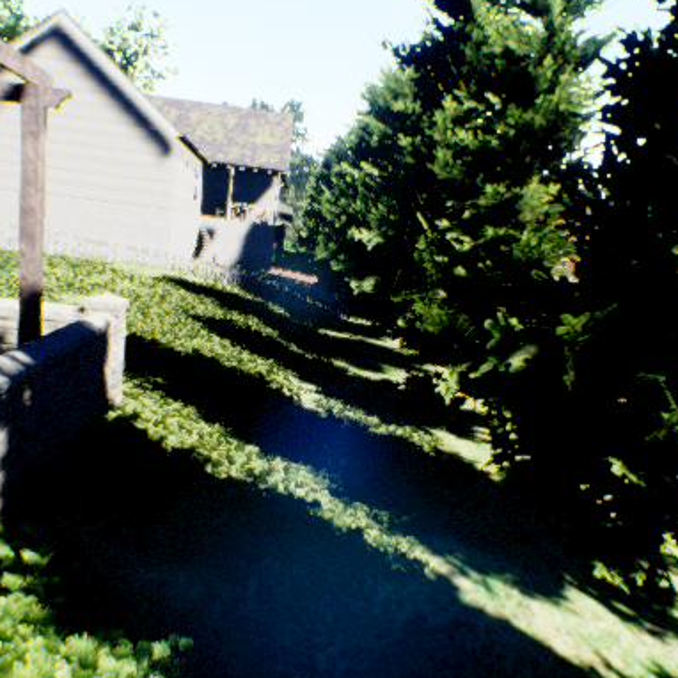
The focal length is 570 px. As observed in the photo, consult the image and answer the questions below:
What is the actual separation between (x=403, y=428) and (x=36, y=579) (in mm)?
8771

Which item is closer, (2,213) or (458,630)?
(458,630)

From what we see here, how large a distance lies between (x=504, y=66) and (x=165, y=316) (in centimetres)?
1016

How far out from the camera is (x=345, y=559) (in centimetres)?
522

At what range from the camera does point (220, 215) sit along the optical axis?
3908 centimetres

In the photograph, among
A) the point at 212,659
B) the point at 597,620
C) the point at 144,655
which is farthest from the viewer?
the point at 597,620

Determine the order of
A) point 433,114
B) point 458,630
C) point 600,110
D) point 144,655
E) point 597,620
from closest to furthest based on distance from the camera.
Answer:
point 144,655 → point 458,630 → point 597,620 → point 600,110 → point 433,114

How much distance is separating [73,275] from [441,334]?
13.1 meters

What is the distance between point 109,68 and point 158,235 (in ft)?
24.3

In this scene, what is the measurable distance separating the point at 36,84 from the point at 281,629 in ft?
16.1

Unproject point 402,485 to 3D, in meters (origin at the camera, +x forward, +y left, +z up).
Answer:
(7.85, -0.84, -2.02)

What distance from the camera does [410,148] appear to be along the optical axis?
15.2m

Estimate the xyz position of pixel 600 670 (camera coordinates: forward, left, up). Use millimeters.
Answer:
(4799, -2171, -2768)

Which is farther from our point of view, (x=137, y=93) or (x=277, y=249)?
(x=277, y=249)

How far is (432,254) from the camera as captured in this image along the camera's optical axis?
1176 cm

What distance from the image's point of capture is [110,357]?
6.88m

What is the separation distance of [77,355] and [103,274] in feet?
52.8

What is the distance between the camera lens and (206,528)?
16.6 ft

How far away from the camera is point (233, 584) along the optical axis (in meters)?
4.31

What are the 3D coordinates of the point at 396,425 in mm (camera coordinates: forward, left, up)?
(11562, -1131, -1751)

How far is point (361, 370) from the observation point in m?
16.2

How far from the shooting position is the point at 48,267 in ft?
63.5

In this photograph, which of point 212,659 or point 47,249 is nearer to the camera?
point 212,659
